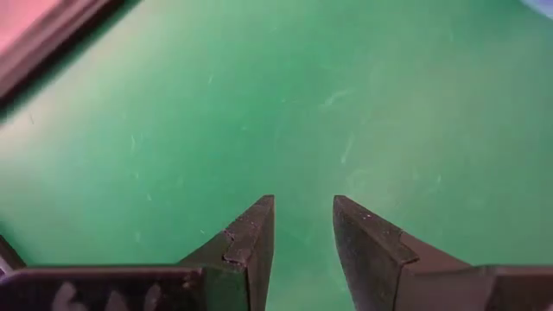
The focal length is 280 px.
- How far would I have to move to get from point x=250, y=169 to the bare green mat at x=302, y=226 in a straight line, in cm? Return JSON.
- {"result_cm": 7.9}
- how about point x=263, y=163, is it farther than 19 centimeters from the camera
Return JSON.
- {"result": true}
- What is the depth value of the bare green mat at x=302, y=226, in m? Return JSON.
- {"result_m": 0.279}
